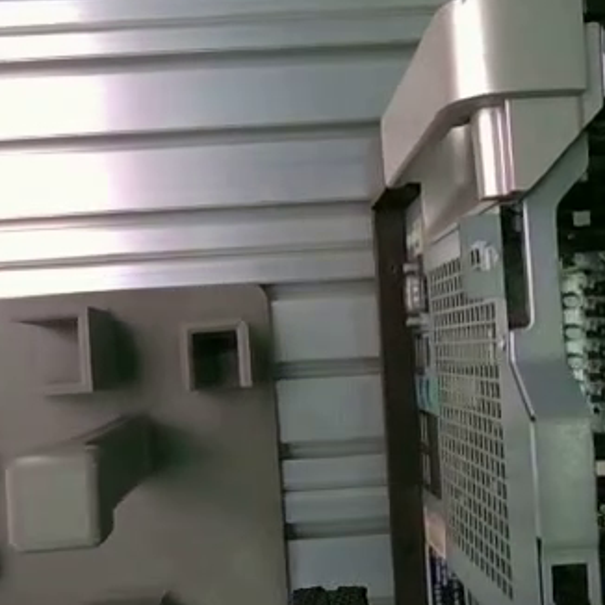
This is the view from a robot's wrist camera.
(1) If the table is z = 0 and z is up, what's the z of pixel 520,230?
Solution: 150 mm
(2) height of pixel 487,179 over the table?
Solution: 156 mm
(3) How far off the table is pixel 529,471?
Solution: 163 mm
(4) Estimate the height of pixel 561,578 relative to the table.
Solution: 165 mm
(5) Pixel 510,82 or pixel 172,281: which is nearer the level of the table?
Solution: pixel 172,281
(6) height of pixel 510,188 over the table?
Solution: 162 mm
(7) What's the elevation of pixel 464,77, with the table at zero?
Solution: 163 mm
